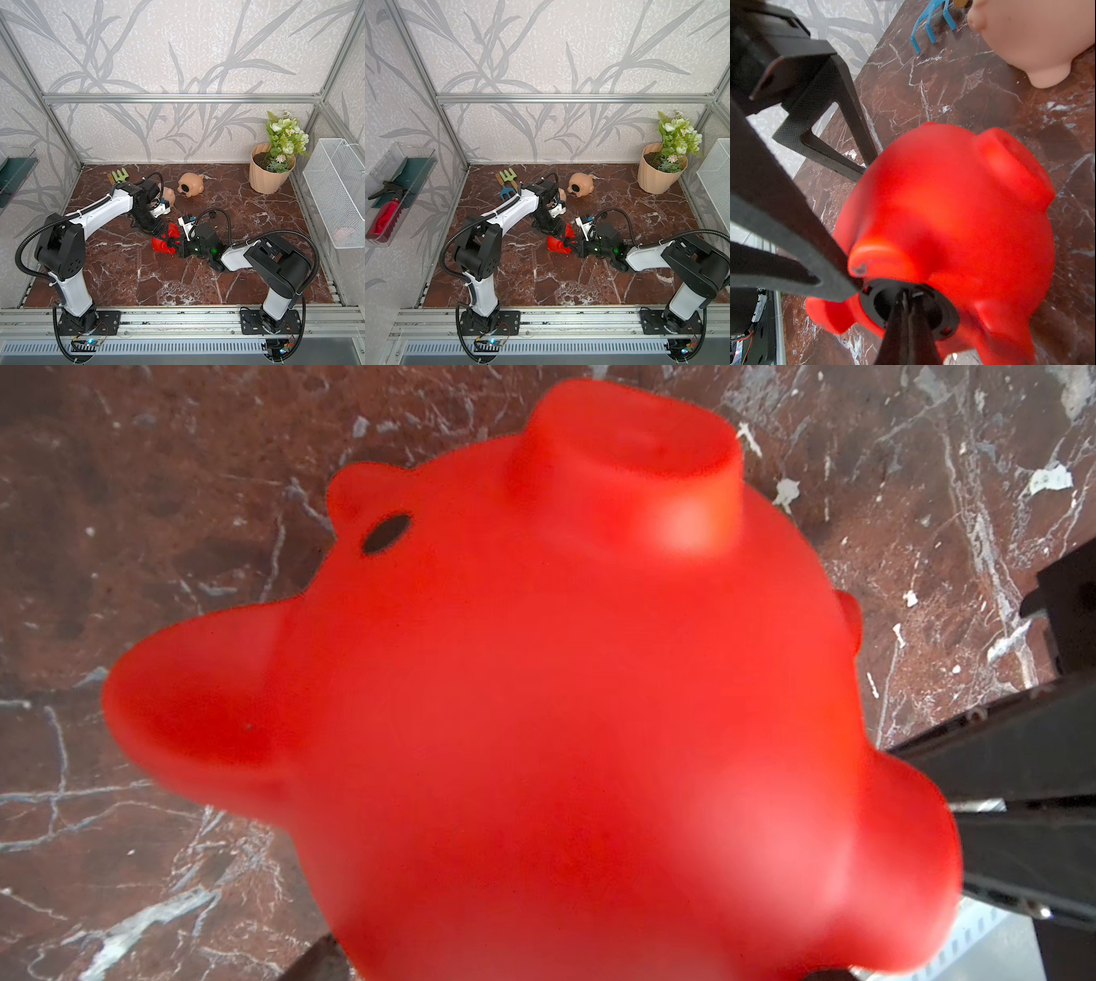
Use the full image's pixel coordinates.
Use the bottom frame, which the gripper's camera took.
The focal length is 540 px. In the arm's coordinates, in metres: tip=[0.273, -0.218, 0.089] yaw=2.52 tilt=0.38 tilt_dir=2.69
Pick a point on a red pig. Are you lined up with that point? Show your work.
Red pig: pixel (573, 724)
Spot straight below the gripper: (468, 736)
Gap right in the image: about -0.003 m
Gap up in the image: about 0.053 m
Image right, in the arm's axes = (cos(yaw), sin(yaw)) = (cos(2.52), sin(2.52)) = (-0.813, 0.582)
Image up, in the arm's axes = (-sin(yaw), cos(yaw)) = (-0.582, -0.813)
Move = gap right * image right + gap up * image up = -0.003 * (-0.813, 0.582) + 0.053 * (-0.582, -0.813) = (-0.028, -0.045) m
Target = tip + move = (0.273, -0.218) + (-0.028, -0.045) = (0.245, -0.263) m
Length of the move = sqrt((-0.028)^2 + (-0.045)^2) = 0.053 m
Lined up (within 0.02 m)? 0.053 >= 0.02, so no
